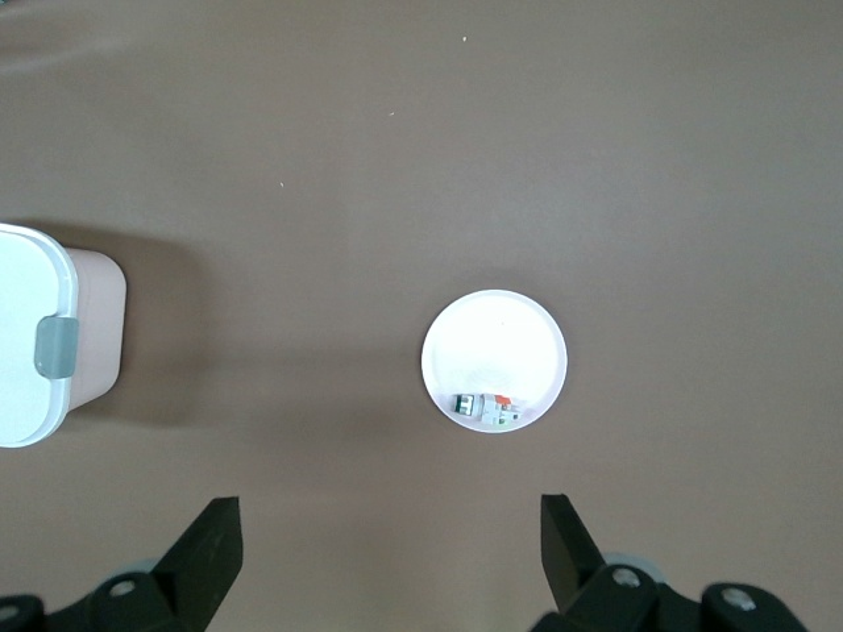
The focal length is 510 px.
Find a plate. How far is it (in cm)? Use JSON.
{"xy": [495, 342], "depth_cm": 66.4}
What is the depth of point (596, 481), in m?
0.678
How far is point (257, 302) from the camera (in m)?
0.676
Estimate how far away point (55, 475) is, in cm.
70.9
